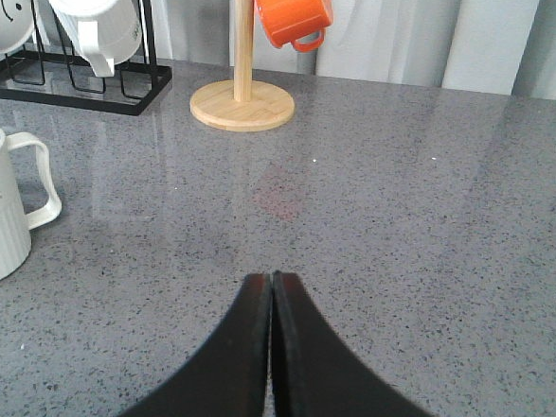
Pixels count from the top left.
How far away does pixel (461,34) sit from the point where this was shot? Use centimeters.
Around 63.2 centimeters
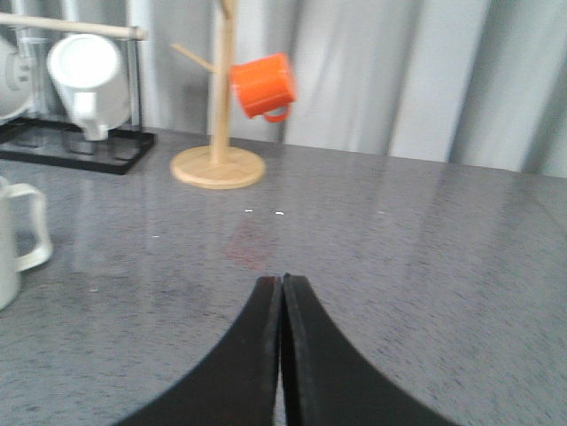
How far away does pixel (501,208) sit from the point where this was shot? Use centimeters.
Around 60.3 centimeters
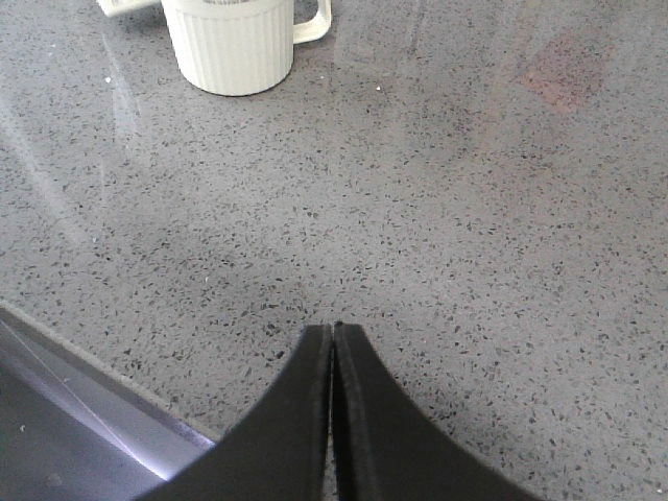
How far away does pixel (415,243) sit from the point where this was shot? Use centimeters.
Around 26.9 centimeters
